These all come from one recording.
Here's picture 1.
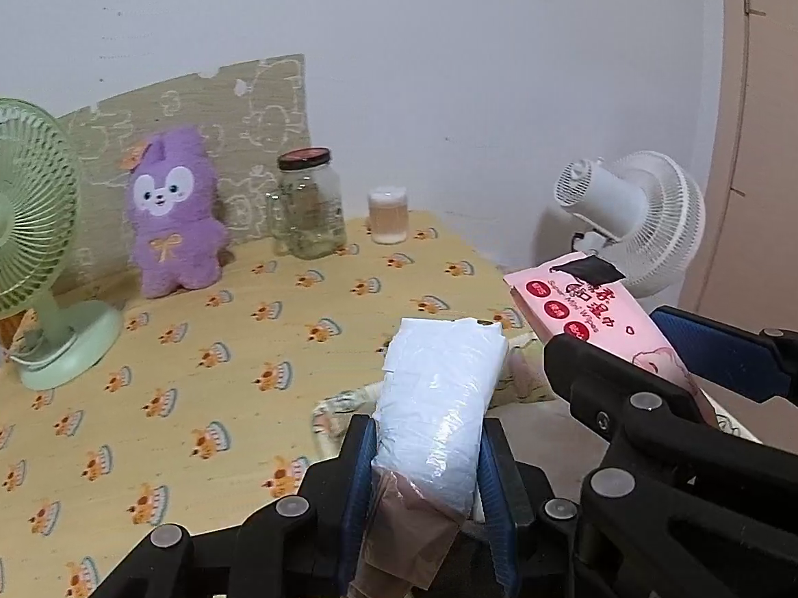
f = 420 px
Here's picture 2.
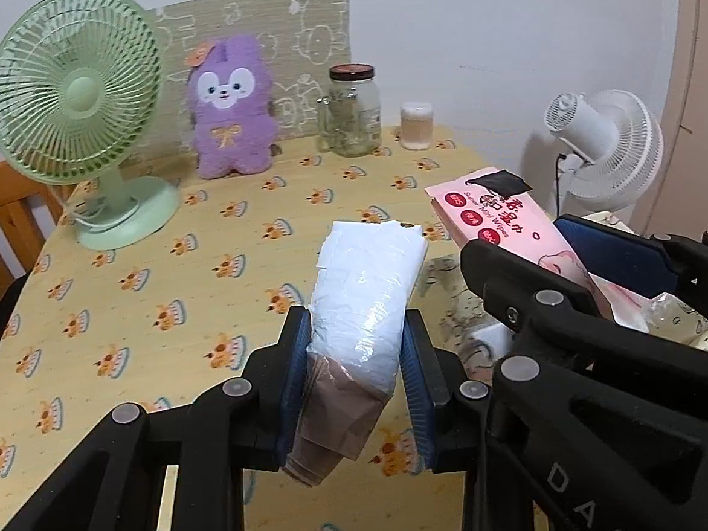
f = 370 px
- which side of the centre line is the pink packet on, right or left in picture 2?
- right
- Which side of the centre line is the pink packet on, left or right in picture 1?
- right
